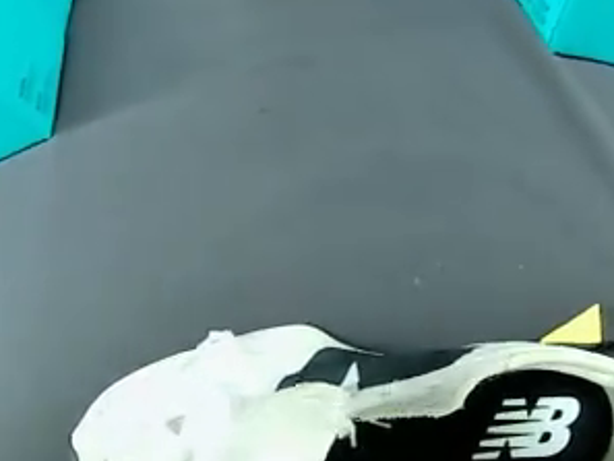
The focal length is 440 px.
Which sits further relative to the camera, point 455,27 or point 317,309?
point 455,27

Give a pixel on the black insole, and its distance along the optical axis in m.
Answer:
(499,441), 0.180 m

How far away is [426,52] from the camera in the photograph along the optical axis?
0.294 metres

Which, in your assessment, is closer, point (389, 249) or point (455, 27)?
point (389, 249)

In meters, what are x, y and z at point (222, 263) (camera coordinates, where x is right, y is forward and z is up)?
(-0.050, 0.256, -0.019)

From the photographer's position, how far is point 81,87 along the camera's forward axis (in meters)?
0.322

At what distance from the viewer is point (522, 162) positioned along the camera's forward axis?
26.1 cm

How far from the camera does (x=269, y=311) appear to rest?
244 mm

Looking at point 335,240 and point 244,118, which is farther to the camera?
point 244,118

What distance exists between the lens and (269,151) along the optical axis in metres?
0.278

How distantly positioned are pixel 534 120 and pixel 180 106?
0.805 ft

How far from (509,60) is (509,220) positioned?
132 millimetres

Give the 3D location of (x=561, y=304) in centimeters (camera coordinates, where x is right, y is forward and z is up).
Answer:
(15.5, 23.0, -3.3)

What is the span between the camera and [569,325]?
20.0cm

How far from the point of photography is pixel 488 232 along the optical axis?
24.8 centimetres

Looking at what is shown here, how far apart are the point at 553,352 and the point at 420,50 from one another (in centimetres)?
22.6

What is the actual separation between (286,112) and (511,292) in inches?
7.02

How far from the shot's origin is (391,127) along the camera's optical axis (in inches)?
10.86
